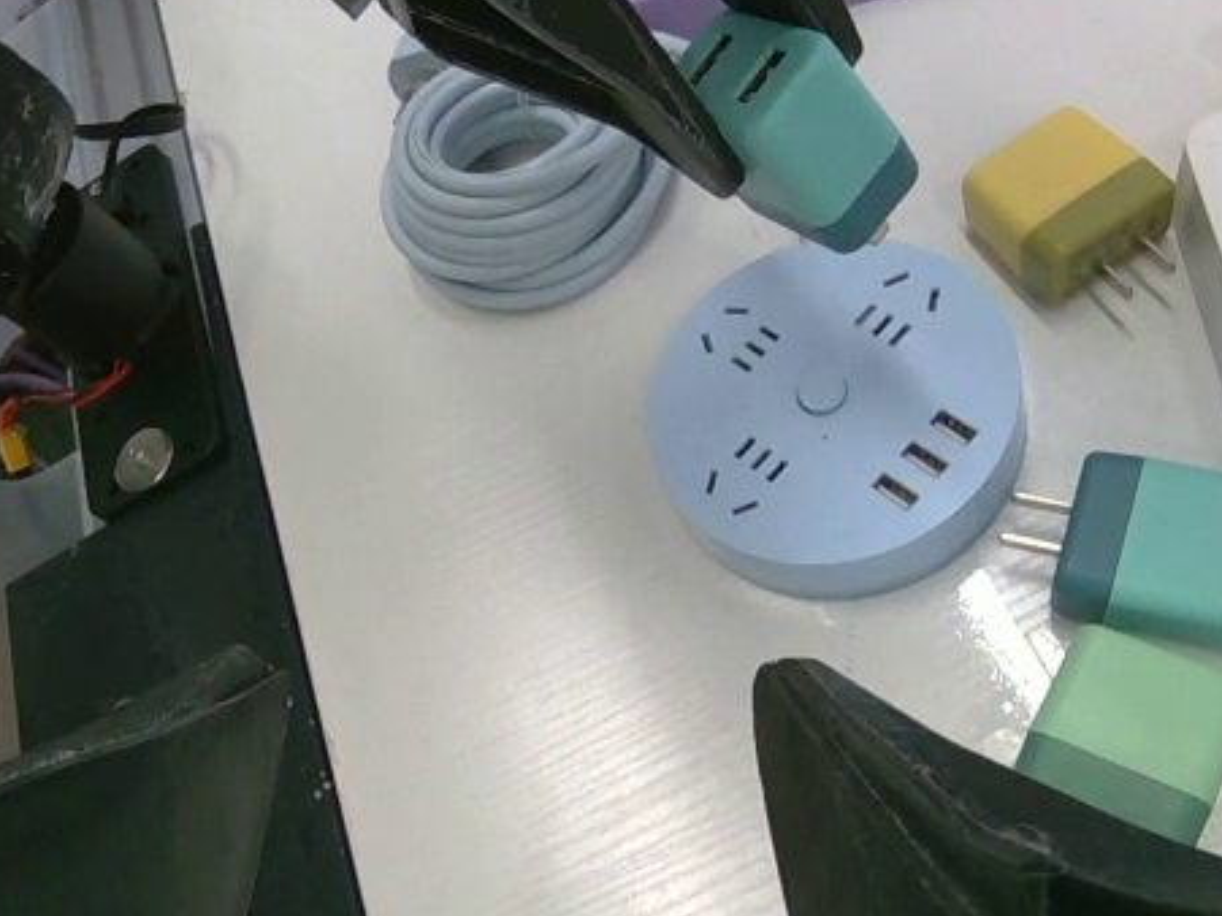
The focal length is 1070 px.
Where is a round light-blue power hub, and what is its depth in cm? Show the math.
Pixel: (838, 405)
Edge pixels: (651, 427), (1022, 416)
Apparent size = √((1022 - 651)² + (427 - 416)²) = 371 px
True size ≈ 10.4 cm
Depth = focal length · true size / apparent size = 1070 · 10.4 / 371 = 30.0 cm
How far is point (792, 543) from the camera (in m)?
0.297
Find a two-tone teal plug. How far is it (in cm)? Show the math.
Pixel: (1163, 554)
Edge pixels: (1122, 631), (1156, 461)
Apparent size = √((1156 - 1122)² + (631 - 461)²) = 173 px
True size ≈ 4.4 cm
Depth = focal length · true size / apparent size = 1070 · 4.4 / 173 = 27.2 cm
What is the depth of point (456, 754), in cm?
34.9
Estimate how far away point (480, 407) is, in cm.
39.7
